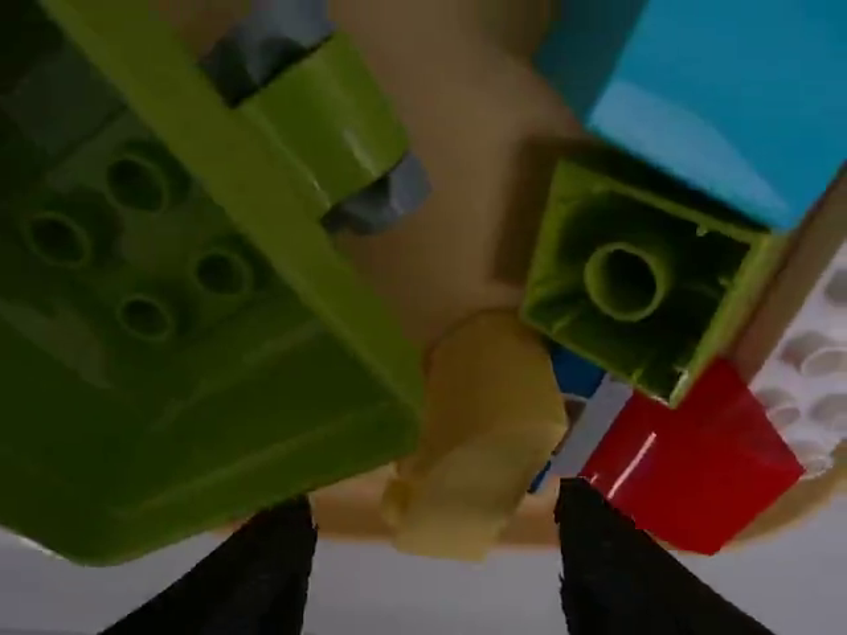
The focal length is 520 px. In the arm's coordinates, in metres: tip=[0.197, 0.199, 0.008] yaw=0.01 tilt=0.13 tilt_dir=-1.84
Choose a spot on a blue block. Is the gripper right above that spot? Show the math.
Blue block: at (721, 114)
Where the gripper would land: (438, 494)
Error right in the picture ≈ 0.033 m
Error up in the picture ≈ 0.069 m
Picture right, in the arm's axes = (cos(yaw), sin(yaw)) = (cos(0.01), sin(0.01)) = (1.000, 0.010)
Picture up, in the arm's axes = (-sin(yaw), cos(yaw)) = (-0.010, 1.000)
Move = error right * picture right + error up * picture up = 0.033 * (1.000, 0.010) + 0.069 * (-0.010, 1.000) = (0.032, 0.069) m
New position = tip + move = (0.197, 0.199) + (0.032, 0.069) = (0.229, 0.268) m
Distance to move = sqrt(0.032^2 + 0.069^2) = 0.076 m
Lined up (within 0.02 m)? 0.076 >= 0.02, so no
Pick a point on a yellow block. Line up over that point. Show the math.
Yellow block: at (479, 431)
Where the gripper would land: (438, 494)
Error right in the picture ≈ 0.007 m
Error up in the picture ≈ 0.016 m
Picture right, in the arm's axes = (cos(yaw), sin(yaw)) = (cos(0.01), sin(0.01)) = (1.000, 0.010)
Picture up, in the arm's axes = (-sin(yaw), cos(yaw)) = (-0.010, 1.000)
Move = error right * picture right + error up * picture up = 0.007 * (1.000, 0.010) + 0.016 * (-0.010, 1.000) = (0.007, 0.016) m
New position = tip + move = (0.197, 0.199) + (0.007, 0.016) = (0.204, 0.215) m
Distance to move = sqrt(0.007^2 + 0.016^2) = 0.017 m
Lined up to begin with (within 0.02 m)? 0.017 < 0.02, so yes
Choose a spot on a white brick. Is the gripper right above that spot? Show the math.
White brick: at (818, 351)
Where the gripper would land: (438, 494)
Error right in the picture ≈ 0.079 m
Error up in the picture ≈ 0.017 m
Picture right, in the arm's axes = (cos(yaw), sin(yaw)) = (cos(0.01), sin(0.01)) = (1.000, 0.010)
Picture up, in the arm's axes = (-sin(yaw), cos(yaw)) = (-0.010, 1.000)
Move = error right * picture right + error up * picture up = 0.079 * (1.000, 0.010) + 0.017 * (-0.010, 1.000) = (0.079, 0.018) m
New position = tip + move = (0.197, 0.199) + (0.079, 0.018) = (0.276, 0.217) m
Distance to move = sqrt(0.079^2 + 0.018^2) = 0.081 m
Lined up (within 0.02 m)? 0.081 >= 0.02, so no
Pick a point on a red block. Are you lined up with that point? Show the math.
Red block: at (703, 455)
Where the gripper would land: (438, 494)
Error right in the picture ≈ 0.053 m
Error up in the picture ≈ 0.002 m
Picture right, in the arm's axes = (cos(yaw), sin(yaw)) = (cos(0.01), sin(0.01)) = (1.000, 0.010)
Picture up, in the arm's axes = (-sin(yaw), cos(yaw)) = (-0.010, 1.000)
Move = error right * picture right + error up * picture up = 0.053 * (1.000, 0.010) + 0.002 * (-0.010, 1.000) = (0.053, 0.003) m
New position = tip + move = (0.197, 0.199) + (0.053, 0.003) = (0.250, 0.202) m
Distance to move = sqrt(0.053^2 + 0.003^2) = 0.053 m
Lined up (within 0.02 m)? 0.053 >= 0.02, so no
